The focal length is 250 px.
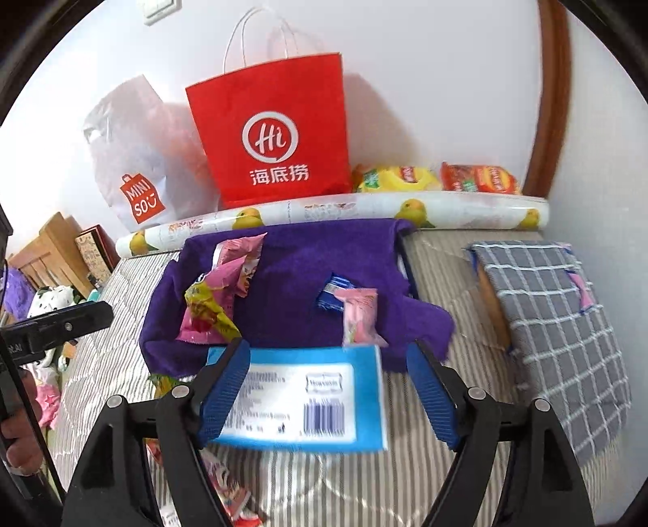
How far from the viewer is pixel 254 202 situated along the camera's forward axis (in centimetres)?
40.1

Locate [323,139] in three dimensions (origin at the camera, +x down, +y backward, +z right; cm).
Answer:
(-19.7, -32.2, -0.7)

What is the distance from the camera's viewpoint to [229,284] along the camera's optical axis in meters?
0.268

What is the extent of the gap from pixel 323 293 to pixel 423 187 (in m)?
0.272

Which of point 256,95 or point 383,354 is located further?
point 256,95

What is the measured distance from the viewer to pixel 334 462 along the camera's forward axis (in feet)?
0.598

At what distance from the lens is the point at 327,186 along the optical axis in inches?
15.05

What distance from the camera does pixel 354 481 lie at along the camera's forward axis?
167mm

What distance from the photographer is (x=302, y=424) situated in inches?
6.36

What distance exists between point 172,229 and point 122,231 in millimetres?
352

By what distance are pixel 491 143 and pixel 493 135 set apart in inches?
0.82

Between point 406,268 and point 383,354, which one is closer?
point 383,354

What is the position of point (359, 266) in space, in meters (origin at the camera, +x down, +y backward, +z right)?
(-0.013, -0.335, 0.040)

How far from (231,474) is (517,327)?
0.332 meters

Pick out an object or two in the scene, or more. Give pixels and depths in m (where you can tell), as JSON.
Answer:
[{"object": "small blue packet", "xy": [329, 295], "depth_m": 0.289}, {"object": "folded grey checked cloth", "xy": [555, 316]}, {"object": "pink peach packet", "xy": [358, 318], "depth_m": 0.246}, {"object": "blue box", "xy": [299, 401], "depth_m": 0.173}, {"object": "purple towel", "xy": [291, 279], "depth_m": 0.332}, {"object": "yellow-and-pink chips bag", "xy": [206, 308], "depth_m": 0.251}]

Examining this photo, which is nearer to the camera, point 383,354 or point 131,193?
point 383,354

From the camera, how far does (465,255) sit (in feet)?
1.125

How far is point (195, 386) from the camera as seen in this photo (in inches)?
2.83
